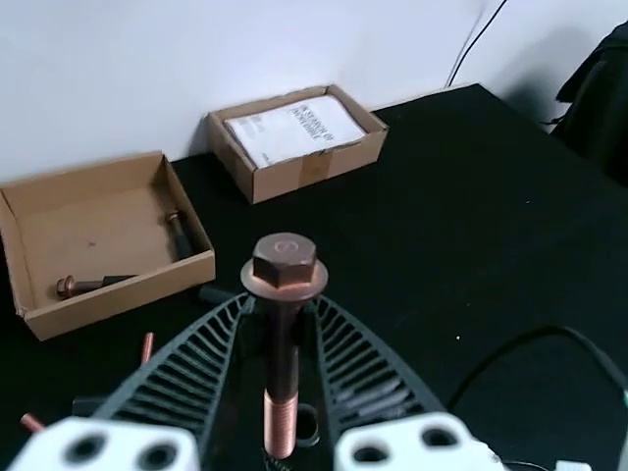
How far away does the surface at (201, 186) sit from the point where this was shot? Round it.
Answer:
Approximately 53 cm.
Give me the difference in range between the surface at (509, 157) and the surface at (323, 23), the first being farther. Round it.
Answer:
Approximately 12 cm.
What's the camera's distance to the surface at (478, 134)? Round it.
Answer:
Approximately 68 cm.
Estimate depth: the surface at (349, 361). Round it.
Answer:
Approximately 10 cm.
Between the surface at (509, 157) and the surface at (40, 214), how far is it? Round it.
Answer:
Approximately 61 cm.
